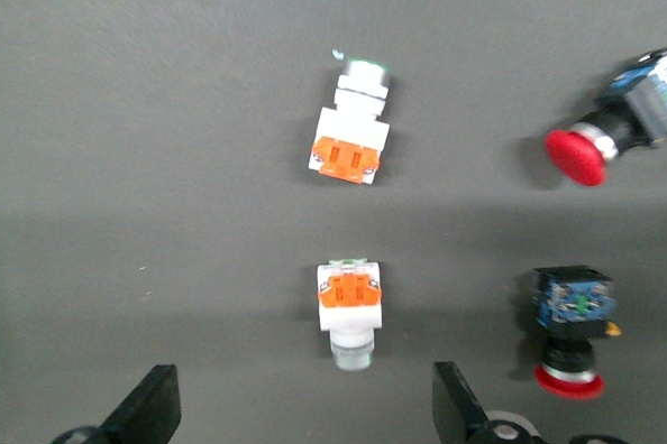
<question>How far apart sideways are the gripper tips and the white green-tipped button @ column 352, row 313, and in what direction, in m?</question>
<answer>0.020 m to the right.</answer>
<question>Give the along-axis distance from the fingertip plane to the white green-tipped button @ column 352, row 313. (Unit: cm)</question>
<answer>Around 9.3 cm.</answer>
